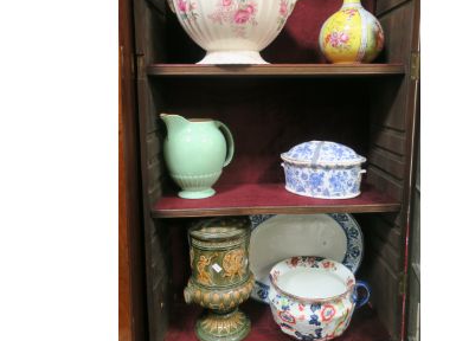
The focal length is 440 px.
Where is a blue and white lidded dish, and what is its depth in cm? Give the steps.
Position in the image: (322, 169)
Edge pixels: (282, 165), (364, 173)
Span in pixels = sqrt((364 - 282)^2 + (173 - 165)^2) = 82 px
Real span ≈ 20.6 cm
Depth = focal length * real span / span in pixels = 440 * 20.6 / 82 = 110.5 cm
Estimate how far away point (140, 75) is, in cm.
100.9
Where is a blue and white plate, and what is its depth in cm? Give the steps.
Position in the image: (301, 243)
Edge pixels: (249, 252), (361, 231)
Span in pixels = sqrt((361 - 249)^2 + (252 - 231)^2) = 114 px
Real span ≈ 34.6 cm
Depth = focal length * real span / span in pixels = 440 * 34.6 / 114 = 133.5 cm
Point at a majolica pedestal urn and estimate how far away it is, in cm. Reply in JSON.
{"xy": [220, 278], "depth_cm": 111.8}
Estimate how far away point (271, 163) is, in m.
1.313
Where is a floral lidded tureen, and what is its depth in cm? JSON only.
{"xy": [231, 6], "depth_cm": 100.2}
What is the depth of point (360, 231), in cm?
132.7
